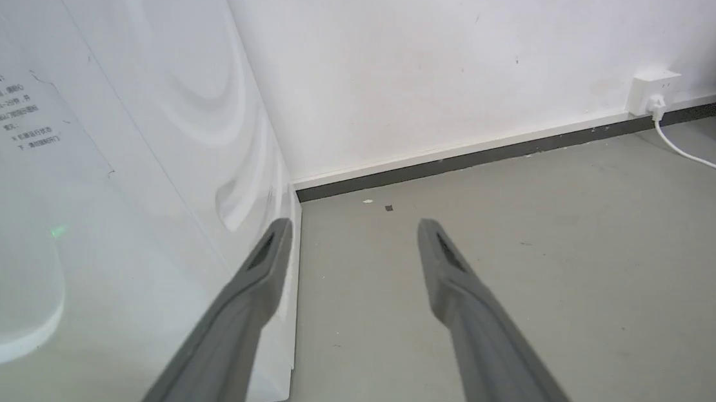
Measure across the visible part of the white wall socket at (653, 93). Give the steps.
Real span ≈ 9.6 cm
Endpoints: (631, 86), (671, 99)
Apparent span = √((671 - 631)² + (99 - 86)²) = 42 px
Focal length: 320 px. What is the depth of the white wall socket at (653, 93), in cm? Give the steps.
Depth = focal length · real span / apparent span = 320 · 9.6 / 42 = 73.1 cm
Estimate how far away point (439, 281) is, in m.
0.087
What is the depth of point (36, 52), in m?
0.169
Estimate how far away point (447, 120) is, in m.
0.765
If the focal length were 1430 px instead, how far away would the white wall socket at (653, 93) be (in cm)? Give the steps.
Depth = focal length · real span / apparent span = 1430 · 9.6 / 42 = 326.9 cm
